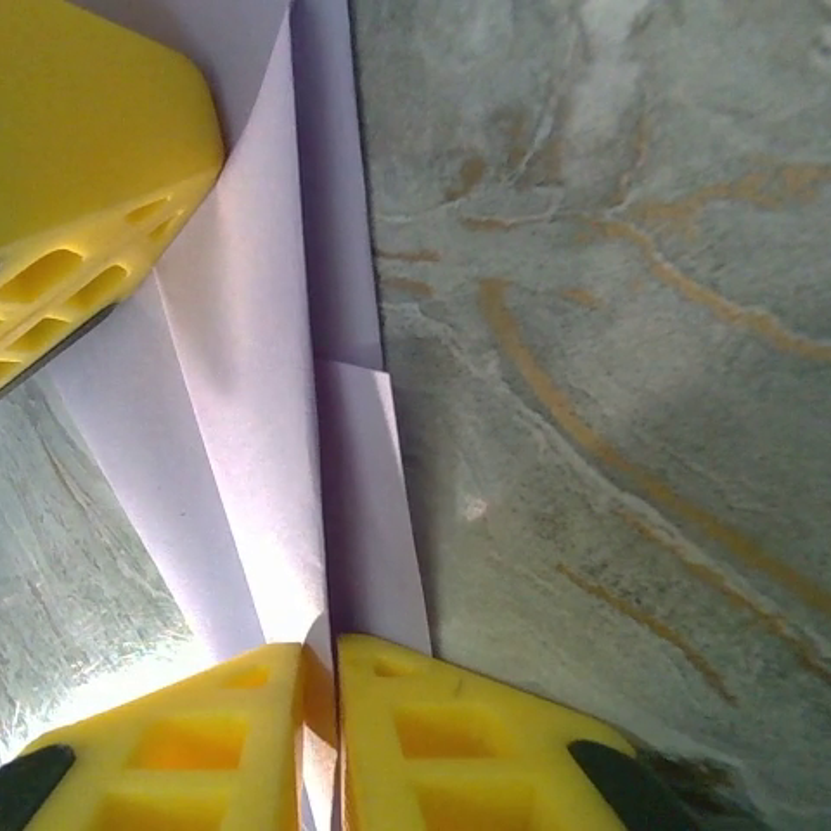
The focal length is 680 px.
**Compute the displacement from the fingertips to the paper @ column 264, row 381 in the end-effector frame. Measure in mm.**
left 8 millimeters; up 36 millimeters; forward 19 millimeters

